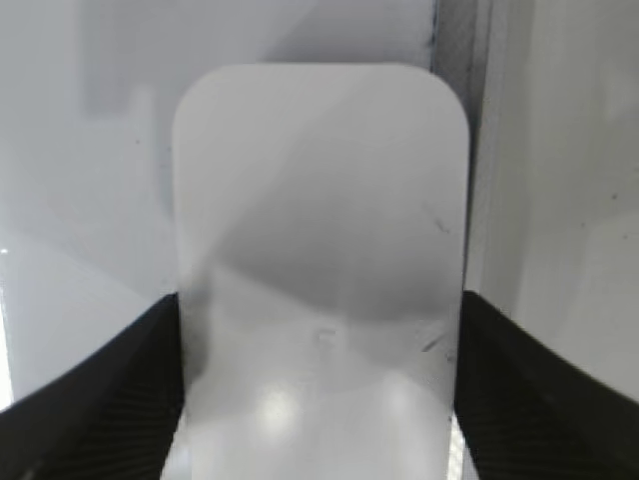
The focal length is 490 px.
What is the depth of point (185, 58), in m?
0.121
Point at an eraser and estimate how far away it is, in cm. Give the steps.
Position in the image: (320, 270)
Edges: (180, 272), (462, 272)
Span in pixels = 462 - 180 = 282 px
True span ≈ 5.9 cm
Distance from the camera = focal length × true span / span in pixels = 490 × 5.9 / 282 = 10.3 cm
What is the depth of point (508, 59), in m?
0.126
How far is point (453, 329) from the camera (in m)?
0.105
